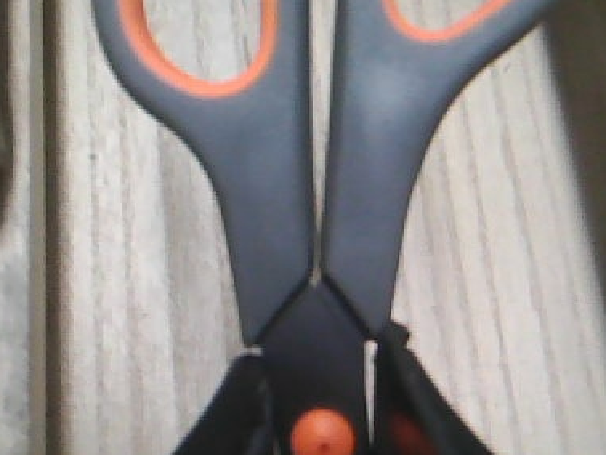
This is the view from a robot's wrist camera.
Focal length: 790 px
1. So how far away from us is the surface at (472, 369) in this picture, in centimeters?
Estimated at 21.1 centimeters.
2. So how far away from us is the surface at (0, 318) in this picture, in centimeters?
Estimated at 14.6 centimeters.
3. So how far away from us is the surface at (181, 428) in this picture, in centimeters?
Estimated at 19.0 centimeters.
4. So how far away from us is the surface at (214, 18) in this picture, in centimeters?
Estimated at 22.2 centimeters.
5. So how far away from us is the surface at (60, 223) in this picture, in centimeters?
Estimated at 19.4 centimeters.
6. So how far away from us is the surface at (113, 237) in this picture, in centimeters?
Estimated at 19.8 centimeters.
